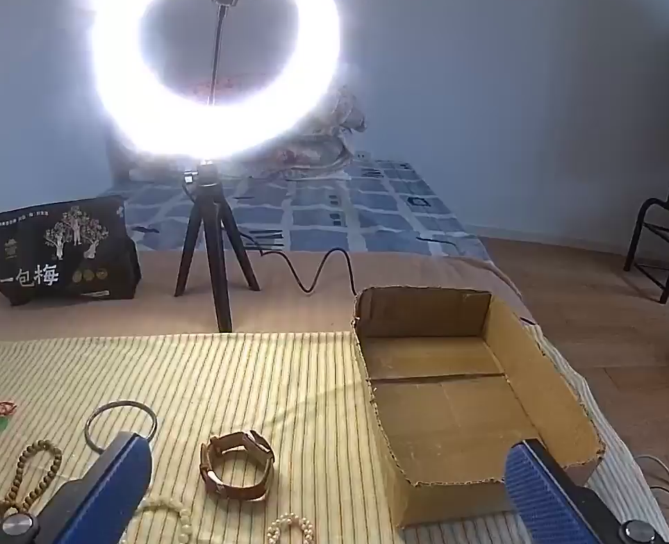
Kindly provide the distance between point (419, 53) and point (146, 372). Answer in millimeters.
About 1600 mm.

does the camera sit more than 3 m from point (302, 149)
no

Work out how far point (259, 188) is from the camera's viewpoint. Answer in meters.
Looks like 1.149 m.

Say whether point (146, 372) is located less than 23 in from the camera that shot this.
yes

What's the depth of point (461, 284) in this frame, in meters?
That's 0.644 m.

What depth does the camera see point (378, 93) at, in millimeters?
About 1620 mm.

